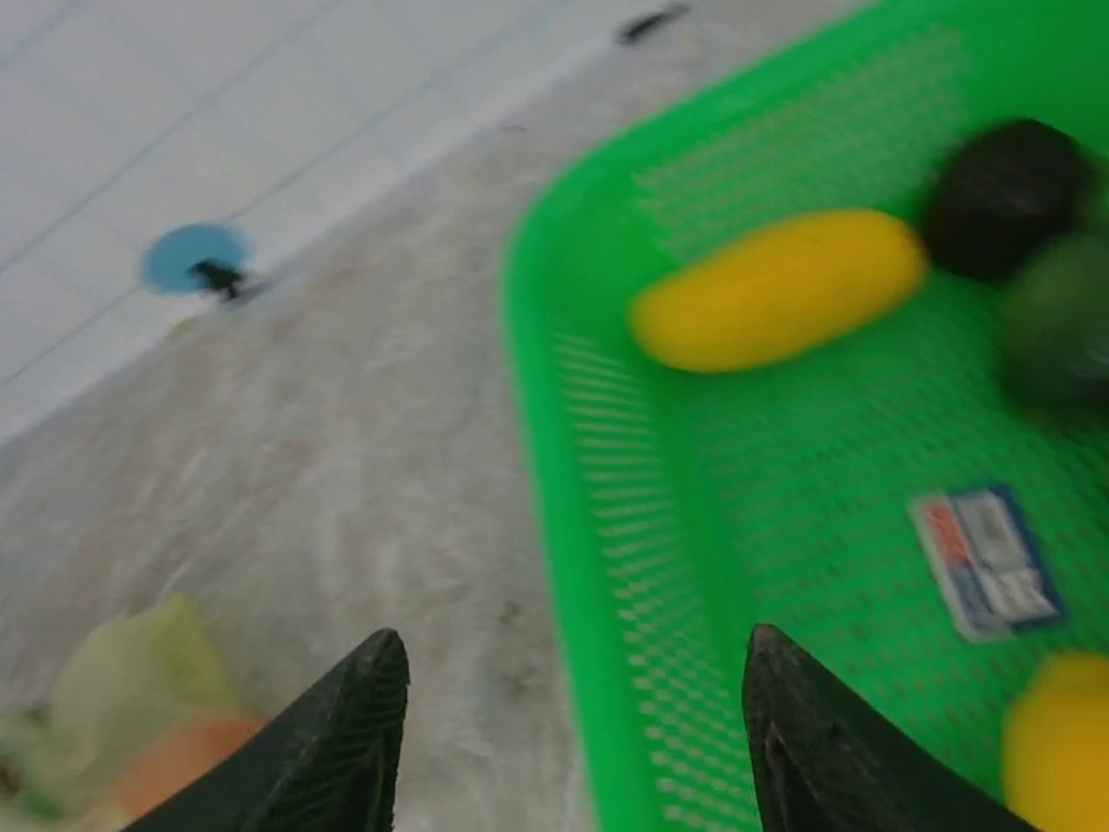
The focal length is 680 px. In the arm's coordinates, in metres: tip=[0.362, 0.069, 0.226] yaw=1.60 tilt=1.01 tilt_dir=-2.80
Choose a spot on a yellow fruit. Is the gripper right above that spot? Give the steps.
Yellow fruit: pixel (806, 278)
Spot straight below the gripper: (812, 730)
Error right in the picture ~ 0.034 m
Error up in the picture ~ 0.165 m
Picture right, in the arm's axes = (cos(yaw), sin(yaw)) = (cos(1.60), sin(1.60)) = (-0.029, 1.000)
Picture up, in the arm's axes = (-sin(yaw), cos(yaw)) = (-1.000, -0.029)
Move = error right * picture right + error up * picture up = 0.034 * (-0.029, 1.000) + 0.165 * (-1.000, -0.029) = (-0.166, 0.029) m
Goal = tip + move = (0.362, 0.069) + (-0.166, 0.029) = (0.196, 0.098) m
Length of the move = sqrt((-0.166)**2 + 0.029**2) = 0.169 m
Lined up (within 0.02 m)? 0.169 >= 0.02, so no
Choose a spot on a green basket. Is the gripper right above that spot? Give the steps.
Green basket: pixel (721, 503)
Spot straight below the gripper: (812, 730)
Error right in the picture ~ -0.023 m
Error up in the picture ~ 0.095 m
Picture right, in the arm's axes = (cos(yaw), sin(yaw)) = (cos(1.60), sin(1.60)) = (-0.029, 1.000)
Picture up, in the arm's axes = (-sin(yaw), cos(yaw)) = (-1.000, -0.029)
Move = error right * picture right + error up * picture up = -0.023 * (-0.029, 1.000) + 0.095 * (-1.000, -0.029) = (-0.094, -0.026) m
Goal = tip + move = (0.362, 0.069) + (-0.094, -0.026) = (0.268, 0.043) m
Length of the move = sqrt((-0.094)**2 + (-0.026)**2) = 0.098 m
Lined up (within 0.02 m)? 0.098 >= 0.02, so no
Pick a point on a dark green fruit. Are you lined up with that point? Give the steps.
Dark green fruit: pixel (1018, 186)
Spot straight below the gripper: (812, 730)
Error right in the picture ~ 0.112 m
Error up in the picture ~ 0.176 m
Picture right, in the arm's axes = (cos(yaw), sin(yaw)) = (cos(1.60), sin(1.60)) = (-0.029, 1.000)
Picture up, in the arm's axes = (-sin(yaw), cos(yaw)) = (-1.000, -0.029)
Move = error right * picture right + error up * picture up = 0.112 * (-0.029, 1.000) + 0.176 * (-1.000, -0.029) = (-0.179, 0.107) m
Goal = tip + move = (0.362, 0.069) + (-0.179, 0.107) = (0.183, 0.176) m
Length of the move = sqrt((-0.179)**2 + 0.107**2) = 0.209 m
Lined up (within 0.02 m)? 0.209 >= 0.02, so no
